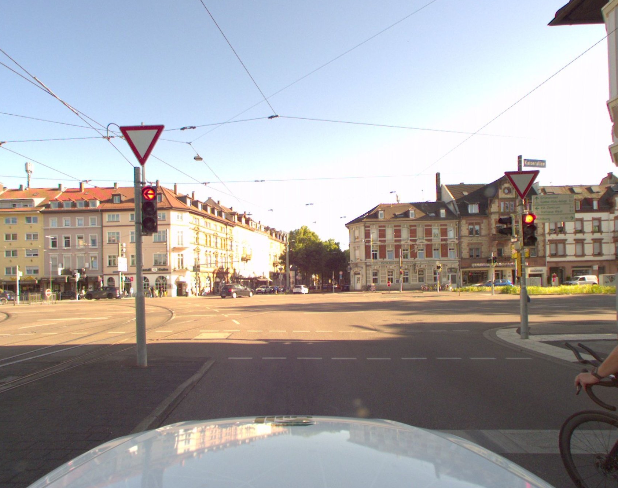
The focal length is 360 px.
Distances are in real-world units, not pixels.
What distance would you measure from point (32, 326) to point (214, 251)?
56397 mm

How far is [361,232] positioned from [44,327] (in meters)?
51.1

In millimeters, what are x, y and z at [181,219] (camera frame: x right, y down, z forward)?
(-22311, -4189, 61088)

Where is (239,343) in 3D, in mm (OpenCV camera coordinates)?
(-1687, 2371, 8304)

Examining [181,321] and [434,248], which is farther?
[434,248]

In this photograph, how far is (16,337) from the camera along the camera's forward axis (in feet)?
31.0

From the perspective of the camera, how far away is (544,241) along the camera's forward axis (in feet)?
200

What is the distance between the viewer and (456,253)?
196 feet

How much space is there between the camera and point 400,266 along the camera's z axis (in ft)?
176

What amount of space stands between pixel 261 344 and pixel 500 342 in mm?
5810

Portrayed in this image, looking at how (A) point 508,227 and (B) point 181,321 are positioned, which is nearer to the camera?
(A) point 508,227

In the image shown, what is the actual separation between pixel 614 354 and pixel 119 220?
209 ft

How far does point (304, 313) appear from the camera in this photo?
16.2 m

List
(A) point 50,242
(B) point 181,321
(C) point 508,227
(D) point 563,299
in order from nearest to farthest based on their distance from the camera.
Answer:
1. (C) point 508,227
2. (B) point 181,321
3. (D) point 563,299
4. (A) point 50,242

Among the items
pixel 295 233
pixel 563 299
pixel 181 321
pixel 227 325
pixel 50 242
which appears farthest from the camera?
pixel 295 233

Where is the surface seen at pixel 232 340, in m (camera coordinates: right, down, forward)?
(-1.95, 2.41, 8.66)

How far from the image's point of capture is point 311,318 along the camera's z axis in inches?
566

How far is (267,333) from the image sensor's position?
9.81 m

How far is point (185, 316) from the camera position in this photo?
595 inches

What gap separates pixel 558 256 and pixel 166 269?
207 ft

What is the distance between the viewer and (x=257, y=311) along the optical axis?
17724 mm

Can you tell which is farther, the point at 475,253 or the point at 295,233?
the point at 295,233

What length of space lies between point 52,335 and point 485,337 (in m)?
12.2
